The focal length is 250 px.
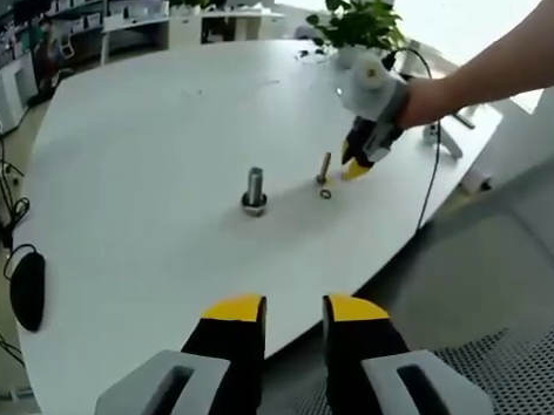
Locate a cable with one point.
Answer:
(437,155)

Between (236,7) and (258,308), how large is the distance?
378.4cm

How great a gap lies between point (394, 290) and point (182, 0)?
11.618 ft

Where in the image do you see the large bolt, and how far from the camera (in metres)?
(252,191), 0.308 metres

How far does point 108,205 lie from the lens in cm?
31.0

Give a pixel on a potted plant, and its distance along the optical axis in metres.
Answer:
(357, 20), 0.727 metres

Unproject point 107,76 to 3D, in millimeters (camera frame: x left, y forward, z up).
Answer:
(630, 655, 453)

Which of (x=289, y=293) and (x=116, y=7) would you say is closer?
(x=289, y=293)

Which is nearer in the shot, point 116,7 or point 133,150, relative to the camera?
point 133,150

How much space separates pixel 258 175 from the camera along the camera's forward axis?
11.56 inches

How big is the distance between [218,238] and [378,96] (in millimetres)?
257

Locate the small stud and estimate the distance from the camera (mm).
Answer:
(324, 168), 365 mm

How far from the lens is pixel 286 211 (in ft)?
1.138

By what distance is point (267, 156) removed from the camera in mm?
424

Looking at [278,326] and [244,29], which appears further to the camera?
[244,29]

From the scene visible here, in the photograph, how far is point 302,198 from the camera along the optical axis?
36.6 cm

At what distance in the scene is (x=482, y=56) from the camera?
176 mm

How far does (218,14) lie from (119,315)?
318.8 centimetres

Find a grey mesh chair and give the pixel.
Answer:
(511, 324)

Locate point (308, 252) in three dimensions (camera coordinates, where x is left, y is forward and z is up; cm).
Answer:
(-3.8, 30.6, -5.7)

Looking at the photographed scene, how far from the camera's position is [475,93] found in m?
0.204

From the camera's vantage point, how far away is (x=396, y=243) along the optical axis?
0.328m
